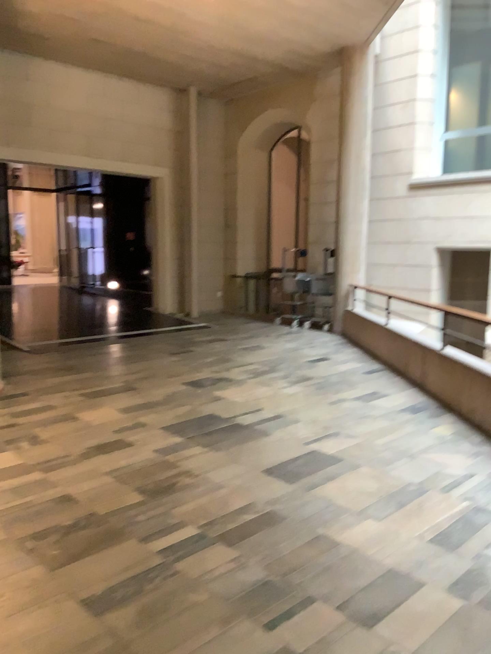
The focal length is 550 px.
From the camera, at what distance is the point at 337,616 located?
2.27 metres

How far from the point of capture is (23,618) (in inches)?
88.7

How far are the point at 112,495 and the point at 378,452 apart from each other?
6.42ft

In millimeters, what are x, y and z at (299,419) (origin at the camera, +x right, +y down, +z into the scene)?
(462, 824, 4781)

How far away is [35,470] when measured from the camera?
12.1ft

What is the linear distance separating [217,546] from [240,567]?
0.71 feet

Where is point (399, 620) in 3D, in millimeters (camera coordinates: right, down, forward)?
(626, 1216, 2240)

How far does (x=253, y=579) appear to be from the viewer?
2508 mm

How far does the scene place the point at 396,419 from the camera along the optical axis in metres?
4.83

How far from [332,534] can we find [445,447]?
1.68 m

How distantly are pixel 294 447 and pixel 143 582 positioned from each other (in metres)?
1.90

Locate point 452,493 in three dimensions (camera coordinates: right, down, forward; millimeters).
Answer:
(1290, 1053, 3414)

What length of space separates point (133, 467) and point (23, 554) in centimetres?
111

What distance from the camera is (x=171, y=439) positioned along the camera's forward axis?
14.0 ft

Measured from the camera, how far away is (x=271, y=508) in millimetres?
3209

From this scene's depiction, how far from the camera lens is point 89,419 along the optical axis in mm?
4707

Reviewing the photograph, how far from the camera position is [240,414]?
16.1 ft
